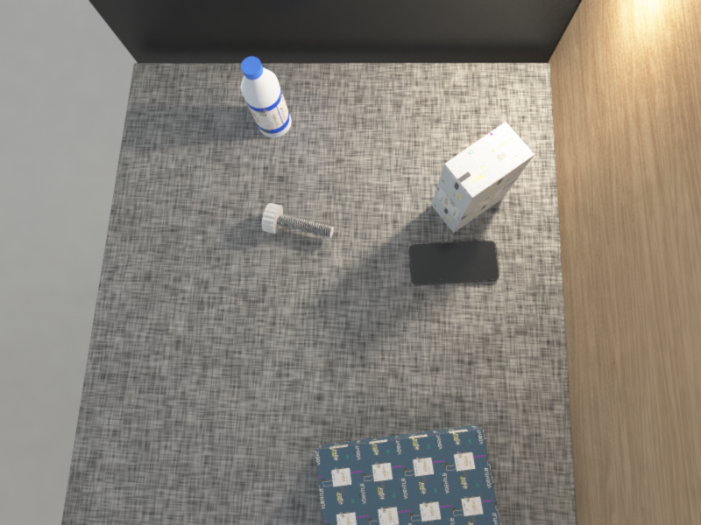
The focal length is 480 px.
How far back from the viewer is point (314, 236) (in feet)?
2.652

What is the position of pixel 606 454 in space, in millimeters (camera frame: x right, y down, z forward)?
(325, 244, 610)

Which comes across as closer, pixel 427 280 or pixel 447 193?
pixel 447 193

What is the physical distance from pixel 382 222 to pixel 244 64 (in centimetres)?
32.3

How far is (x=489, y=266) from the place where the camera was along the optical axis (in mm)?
772

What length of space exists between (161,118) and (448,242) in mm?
561

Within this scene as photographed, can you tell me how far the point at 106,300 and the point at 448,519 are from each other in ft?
2.064

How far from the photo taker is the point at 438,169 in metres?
0.822

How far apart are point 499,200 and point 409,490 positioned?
0.472 m

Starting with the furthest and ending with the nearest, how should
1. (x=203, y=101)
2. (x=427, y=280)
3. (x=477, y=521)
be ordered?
(x=203, y=101) → (x=427, y=280) → (x=477, y=521)

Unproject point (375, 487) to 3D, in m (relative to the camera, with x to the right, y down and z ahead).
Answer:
(0.034, 0.310, 0.661)

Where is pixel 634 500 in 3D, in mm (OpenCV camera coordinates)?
(320, 268, 541)

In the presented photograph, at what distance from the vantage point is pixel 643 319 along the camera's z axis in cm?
53.3

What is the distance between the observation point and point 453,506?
2.133ft

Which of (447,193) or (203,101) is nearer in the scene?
(447,193)

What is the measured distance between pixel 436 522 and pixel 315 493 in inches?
7.20

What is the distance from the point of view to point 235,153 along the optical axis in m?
0.851

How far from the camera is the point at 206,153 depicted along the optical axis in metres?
0.854

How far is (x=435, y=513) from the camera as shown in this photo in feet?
2.131

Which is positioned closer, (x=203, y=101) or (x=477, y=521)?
(x=477, y=521)

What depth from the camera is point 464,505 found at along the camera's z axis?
65.0 centimetres

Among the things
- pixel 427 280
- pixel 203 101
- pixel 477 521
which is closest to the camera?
pixel 477 521

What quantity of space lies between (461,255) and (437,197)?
0.340ft
